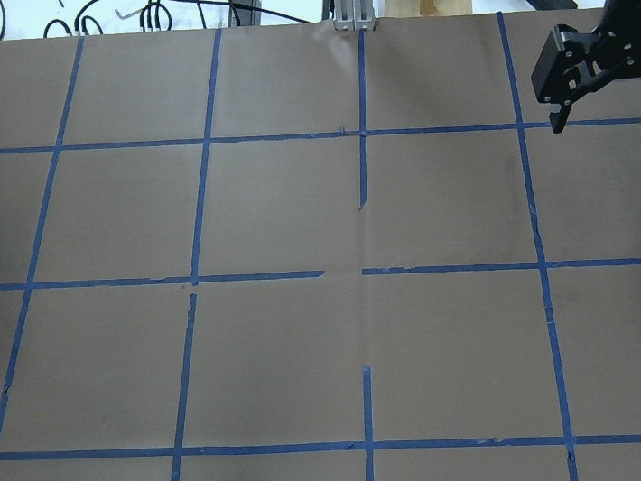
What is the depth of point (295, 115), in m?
1.000
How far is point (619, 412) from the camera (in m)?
0.782
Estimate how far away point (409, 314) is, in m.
0.859
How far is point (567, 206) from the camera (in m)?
0.910
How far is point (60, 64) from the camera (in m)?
1.080
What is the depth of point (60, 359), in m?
0.859
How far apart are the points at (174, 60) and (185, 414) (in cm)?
60.5
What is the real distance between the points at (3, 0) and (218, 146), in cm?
67.7
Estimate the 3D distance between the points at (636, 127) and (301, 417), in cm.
65.7
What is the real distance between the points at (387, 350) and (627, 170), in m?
0.450
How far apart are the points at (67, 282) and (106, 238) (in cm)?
8.5
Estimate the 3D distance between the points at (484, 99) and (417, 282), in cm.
33.5
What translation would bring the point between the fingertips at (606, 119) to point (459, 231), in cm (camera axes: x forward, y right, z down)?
33.3, -7.6, 7.5
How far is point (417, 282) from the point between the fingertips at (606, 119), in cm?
36.3
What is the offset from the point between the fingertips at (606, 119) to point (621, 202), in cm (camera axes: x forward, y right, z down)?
33.4, 15.7, 3.3
